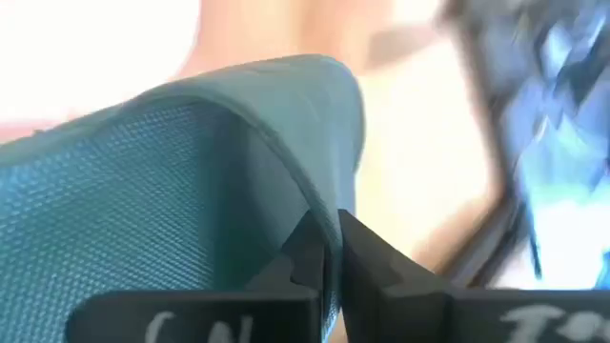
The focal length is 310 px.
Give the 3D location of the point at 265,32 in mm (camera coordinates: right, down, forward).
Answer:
(-37, -129, 286)

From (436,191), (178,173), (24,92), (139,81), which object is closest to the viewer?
(178,173)

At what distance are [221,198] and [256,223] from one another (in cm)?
2.1

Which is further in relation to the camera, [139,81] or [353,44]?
[353,44]

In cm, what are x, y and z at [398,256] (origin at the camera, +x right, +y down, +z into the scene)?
(2.1, 1.9, 6.8)

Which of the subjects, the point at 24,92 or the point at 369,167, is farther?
the point at 369,167

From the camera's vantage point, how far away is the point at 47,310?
0.296 ft

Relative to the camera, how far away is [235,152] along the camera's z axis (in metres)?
0.133

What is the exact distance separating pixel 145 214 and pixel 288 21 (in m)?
0.255

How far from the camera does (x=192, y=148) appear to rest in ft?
0.386

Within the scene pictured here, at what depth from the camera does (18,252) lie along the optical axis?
0.085 m

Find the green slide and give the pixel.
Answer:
(319, 143)

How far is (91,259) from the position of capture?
0.322ft

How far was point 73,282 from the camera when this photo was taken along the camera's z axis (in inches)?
3.75

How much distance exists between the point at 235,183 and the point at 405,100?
318 millimetres

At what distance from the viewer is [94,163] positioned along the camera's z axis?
0.319 ft

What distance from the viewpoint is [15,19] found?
188mm

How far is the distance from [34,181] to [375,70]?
0.340 m
